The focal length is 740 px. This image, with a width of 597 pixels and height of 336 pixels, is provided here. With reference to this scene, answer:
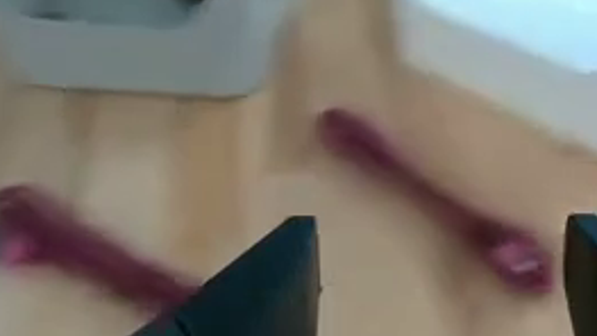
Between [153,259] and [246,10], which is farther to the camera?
[246,10]

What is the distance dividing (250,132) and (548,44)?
0.208 metres

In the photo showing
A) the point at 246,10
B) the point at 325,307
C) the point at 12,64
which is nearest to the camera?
the point at 325,307

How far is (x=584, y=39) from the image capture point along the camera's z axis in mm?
480

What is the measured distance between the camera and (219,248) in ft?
1.270

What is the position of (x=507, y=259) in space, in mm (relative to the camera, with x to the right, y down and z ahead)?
(99, 43, 341)

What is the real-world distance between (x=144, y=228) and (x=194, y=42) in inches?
4.42

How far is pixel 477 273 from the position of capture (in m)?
0.360

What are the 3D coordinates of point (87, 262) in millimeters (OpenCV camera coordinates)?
(-101, 45, 377)

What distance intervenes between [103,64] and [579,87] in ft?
0.930

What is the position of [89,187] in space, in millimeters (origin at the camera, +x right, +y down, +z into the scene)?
(-114, 10, 428)

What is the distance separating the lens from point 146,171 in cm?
43.3

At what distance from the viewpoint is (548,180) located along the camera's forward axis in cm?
39.8

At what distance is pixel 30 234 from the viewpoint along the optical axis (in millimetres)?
393

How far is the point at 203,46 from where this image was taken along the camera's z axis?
0.440 metres

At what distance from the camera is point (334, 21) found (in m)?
0.522

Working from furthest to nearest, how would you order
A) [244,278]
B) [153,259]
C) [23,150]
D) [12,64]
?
[12,64]
[23,150]
[153,259]
[244,278]

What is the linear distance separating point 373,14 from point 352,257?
0.714ft

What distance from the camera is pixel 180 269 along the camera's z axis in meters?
0.380

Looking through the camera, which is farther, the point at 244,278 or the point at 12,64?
the point at 12,64

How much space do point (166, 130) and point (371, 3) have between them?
182 mm

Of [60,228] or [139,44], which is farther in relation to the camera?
[139,44]

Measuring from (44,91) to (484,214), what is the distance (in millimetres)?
293
